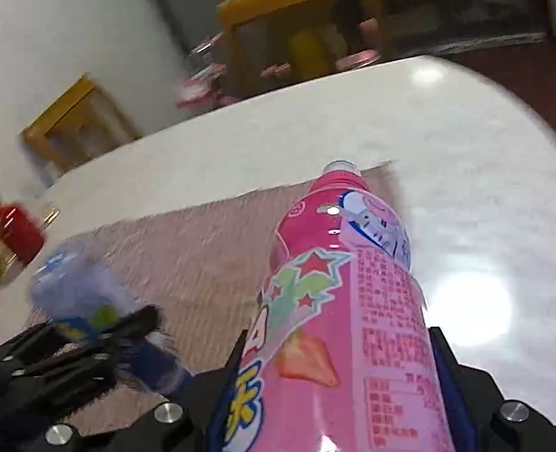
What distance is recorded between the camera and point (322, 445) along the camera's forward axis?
6.4cm

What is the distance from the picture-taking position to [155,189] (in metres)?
0.659

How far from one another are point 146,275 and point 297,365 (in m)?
0.440

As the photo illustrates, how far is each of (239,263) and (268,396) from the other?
347mm

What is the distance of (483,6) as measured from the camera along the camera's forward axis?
2148mm

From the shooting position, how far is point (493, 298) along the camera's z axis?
26.7 cm

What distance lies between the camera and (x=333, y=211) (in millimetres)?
129

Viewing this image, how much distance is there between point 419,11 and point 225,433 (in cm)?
289.1

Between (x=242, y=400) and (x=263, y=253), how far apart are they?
0.336m

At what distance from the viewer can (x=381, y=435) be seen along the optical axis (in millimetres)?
64

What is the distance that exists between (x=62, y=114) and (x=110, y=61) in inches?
17.12

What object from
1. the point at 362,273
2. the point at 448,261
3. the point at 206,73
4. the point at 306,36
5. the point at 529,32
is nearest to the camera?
the point at 362,273

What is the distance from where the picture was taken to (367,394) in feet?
0.239

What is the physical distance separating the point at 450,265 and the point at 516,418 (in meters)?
0.264

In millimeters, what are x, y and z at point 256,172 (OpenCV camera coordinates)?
(-31, -76, 549)

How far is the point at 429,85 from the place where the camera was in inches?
21.12

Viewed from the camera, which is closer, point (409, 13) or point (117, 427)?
point (117, 427)

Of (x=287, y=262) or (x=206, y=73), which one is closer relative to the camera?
(x=287, y=262)

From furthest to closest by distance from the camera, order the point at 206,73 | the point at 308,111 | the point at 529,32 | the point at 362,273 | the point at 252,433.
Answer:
the point at 529,32, the point at 206,73, the point at 308,111, the point at 362,273, the point at 252,433

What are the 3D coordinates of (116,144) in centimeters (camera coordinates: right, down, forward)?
(-63.8, -31.5, 139.8)

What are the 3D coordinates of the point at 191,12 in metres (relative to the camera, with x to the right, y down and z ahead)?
(-0.484, -1.081, 1.741)

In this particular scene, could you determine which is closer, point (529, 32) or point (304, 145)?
point (304, 145)

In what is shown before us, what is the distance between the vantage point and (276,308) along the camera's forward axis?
4.07 inches
